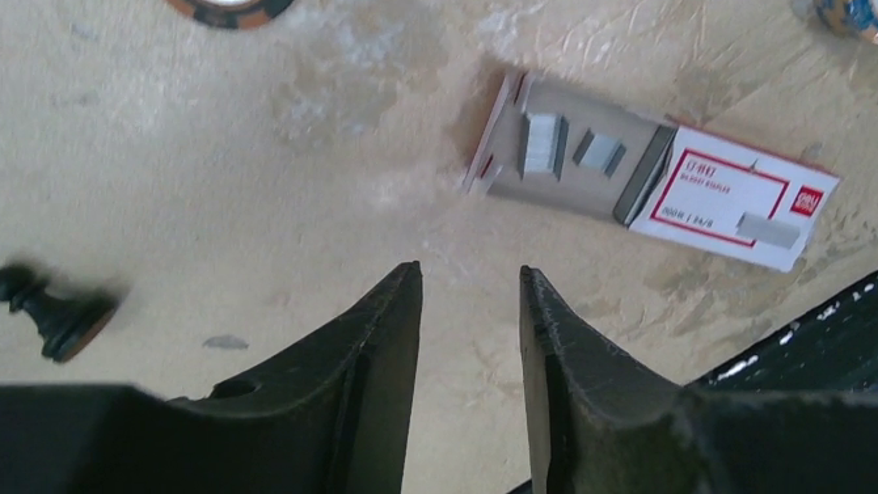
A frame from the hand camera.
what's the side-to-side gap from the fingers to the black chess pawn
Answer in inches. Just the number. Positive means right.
-4.7
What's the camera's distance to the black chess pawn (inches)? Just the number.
6.6
